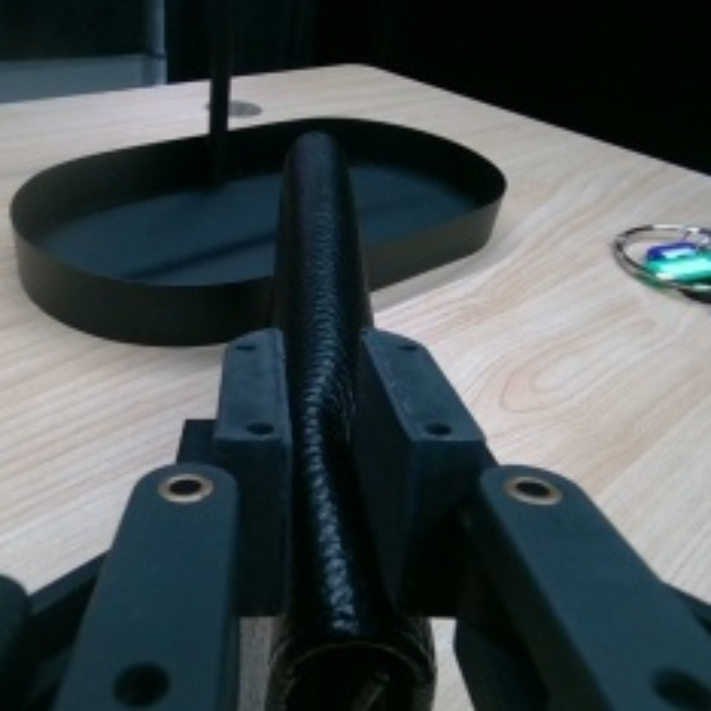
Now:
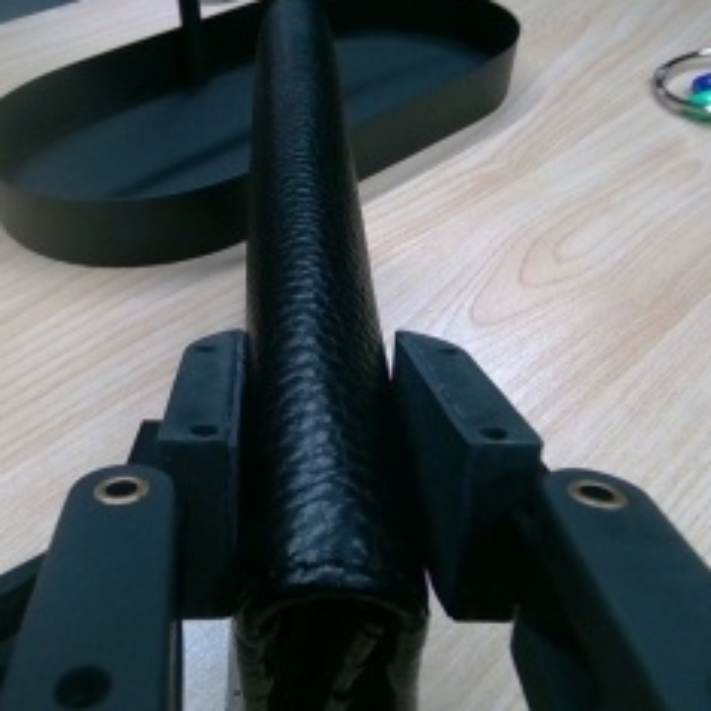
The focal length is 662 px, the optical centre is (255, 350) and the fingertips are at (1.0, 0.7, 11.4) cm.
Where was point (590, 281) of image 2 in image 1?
[562, 413]
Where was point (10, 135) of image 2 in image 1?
[42, 205]
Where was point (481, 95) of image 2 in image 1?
[471, 235]
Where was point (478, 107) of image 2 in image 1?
[466, 245]
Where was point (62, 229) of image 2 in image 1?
[83, 300]
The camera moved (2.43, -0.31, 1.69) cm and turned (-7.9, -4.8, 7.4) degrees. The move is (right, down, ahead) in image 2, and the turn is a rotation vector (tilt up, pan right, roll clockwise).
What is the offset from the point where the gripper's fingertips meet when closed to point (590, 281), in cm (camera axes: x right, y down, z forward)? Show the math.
Same point in image 1: (562, 413)
Lens distortion: small
Without the rotation = (562, 413) rotated by (7.9, 4.8, -7.4) degrees = (632, 277)
Parallax in x = 632 - 590 = 42 px
Pixels from centre = 632 - 255 = 377 px
Depth = (focal length × move right - pixels from centre × move ahead) / parallax = (662 × 2.43 - 377 × 1.69) / 42 = (1608.66 - 637.13) / 42 = 971.53 / 42 = 23.1 cm
Right of the camera = (x - centre x) × depth / focal length = (590 - 255) × 23.1 / 662 = 11.7 cm
Down from the camera = (y - centre y) × depth / focal length = (281 - 350) × 23.1 / 662 = -2.4 cm
From the fingertips = (right, down, depth) - fingertips = (11.7, -2.4, 23.1) - (1.0, 0.7, 11.4) = (10.7, -3.1, 11.7) cm
Would the fingertips close on that exact spot? no
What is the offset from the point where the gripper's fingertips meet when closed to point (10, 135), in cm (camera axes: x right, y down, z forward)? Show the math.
Same point in image 1: (42, 205)
Lens distortion: small
Without the rotation = (42, 205) rotated by (7.9, 4.8, -7.4) degrees = (72, 137)
Parallax in x = 72 - 10 = 62 px
Pixels from centre = 72 - 255 = -183 px
Depth = (focal length × move right - pixels from centre × move ahead) / parallax = (662 × 2.43 - (-183) × 1.69) / 62 = (1608.66 - (-309.27)) / 62 = 1917.93 / 62 = 30.9 cm
Right of the camera = (x - centre x) × depth / focal length = (10 - 255) × 30.9 / 662 = -11.4 cm
Down from the camera = (y - centre y) × depth / focal length = (135 - 350) × 30.9 / 662 = -10.0 cm
From the fingertips = (right, down, depth) - fingertips = (-11.4, -10.0, 30.9) - (1.0, 0.7, 11.4) = (-12.4, -10.7, 19.5) cm
Would the fingertips close on that exact spot? no
